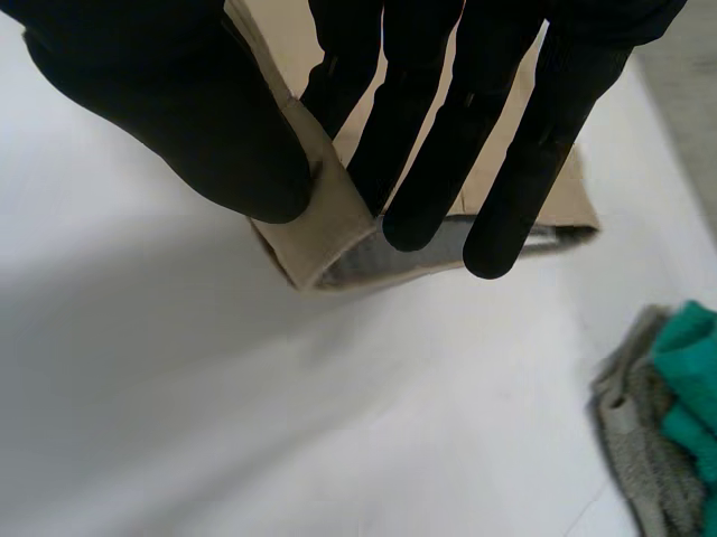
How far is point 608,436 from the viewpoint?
0.32m

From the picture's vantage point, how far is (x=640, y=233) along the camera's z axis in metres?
0.47

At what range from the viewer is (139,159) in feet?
0.67

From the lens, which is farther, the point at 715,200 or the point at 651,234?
the point at 715,200

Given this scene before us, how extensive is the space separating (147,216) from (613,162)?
1.560ft

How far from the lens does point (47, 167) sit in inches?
7.19

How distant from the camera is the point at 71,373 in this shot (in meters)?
0.17

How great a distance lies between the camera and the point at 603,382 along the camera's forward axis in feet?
1.13

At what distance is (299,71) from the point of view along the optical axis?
269 mm

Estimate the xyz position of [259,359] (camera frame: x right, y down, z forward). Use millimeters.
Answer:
(-45, 45, 210)

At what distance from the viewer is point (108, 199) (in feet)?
0.63

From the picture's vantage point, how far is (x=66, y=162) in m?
0.19

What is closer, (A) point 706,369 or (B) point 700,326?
(A) point 706,369

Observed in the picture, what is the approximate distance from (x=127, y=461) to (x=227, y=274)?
0.09m

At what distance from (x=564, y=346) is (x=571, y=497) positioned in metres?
0.11

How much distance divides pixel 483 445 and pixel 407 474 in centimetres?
6.2

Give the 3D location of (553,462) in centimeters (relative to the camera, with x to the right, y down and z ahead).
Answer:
(13.7, 13.6, 30.0)

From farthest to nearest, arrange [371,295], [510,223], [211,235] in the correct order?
[371,295], [211,235], [510,223]

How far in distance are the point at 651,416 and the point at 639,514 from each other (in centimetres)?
7.4

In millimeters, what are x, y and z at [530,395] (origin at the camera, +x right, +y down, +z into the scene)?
(122, 91, 305)

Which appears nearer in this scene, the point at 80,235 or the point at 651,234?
the point at 80,235

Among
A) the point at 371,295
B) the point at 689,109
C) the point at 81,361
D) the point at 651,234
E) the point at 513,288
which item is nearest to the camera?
the point at 81,361

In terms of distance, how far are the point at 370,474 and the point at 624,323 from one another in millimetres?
300
